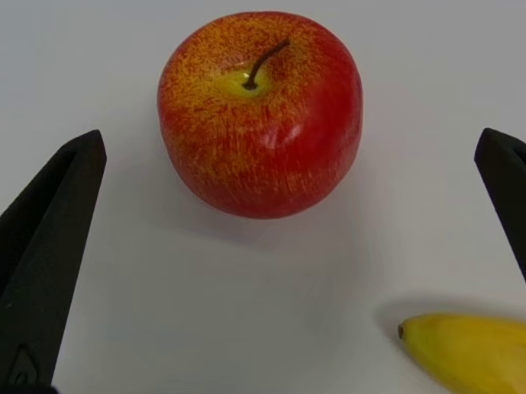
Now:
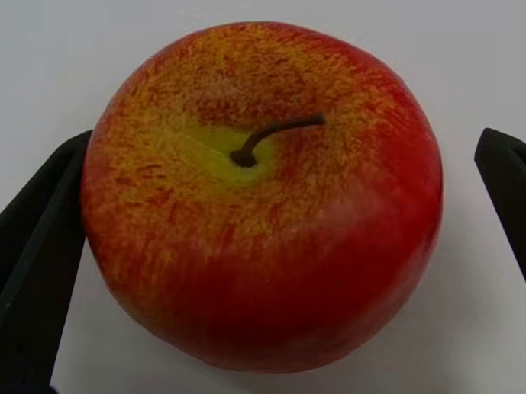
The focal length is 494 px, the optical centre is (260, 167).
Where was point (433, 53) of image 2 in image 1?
[391, 38]
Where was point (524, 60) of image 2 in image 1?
[453, 41]
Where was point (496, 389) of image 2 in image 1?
[440, 238]
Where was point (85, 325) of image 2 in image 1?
[168, 220]
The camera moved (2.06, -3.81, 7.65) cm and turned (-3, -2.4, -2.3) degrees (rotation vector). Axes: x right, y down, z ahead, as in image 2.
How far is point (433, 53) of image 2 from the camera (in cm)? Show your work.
Match in image 1: (391, 38)
Lens distortion: small
With the camera's turn undone = (391, 38) rotated by (3, 2.4, 2.3) degrees = (421, 14)
Parallax in y = 14 − 53 = -39 px
Pixels from centre = 14 − 167 = -153 px
Depth = (focal length × move down − pixels from centre × move ahead) / parallax = (494 × (-3.81) − (-153) × 7.65) / (-39) = (-1882.14 − (-1170.45)) / (-39) = -711.69 / (-39) = 18.2 cm
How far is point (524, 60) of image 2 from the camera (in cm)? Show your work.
Match in image 1: (453, 41)
Lens distortion: small
With the camera's turn undone = (453, 41) rotated by (3, 2.4, 2.3) degrees = (486, 19)
Parallax in y = 19 − 60 = -41 px
Pixels from centre = 19 − 167 = -148 px
Depth = (focal length × move down − pixels from centre × move ahead) / parallax = (494 × (-3.81) − (-148) × 7.65) / (-41) = (-1882.14 − (-1132.2)) / (-41) = -749.94 / (-41) = 18.3 cm
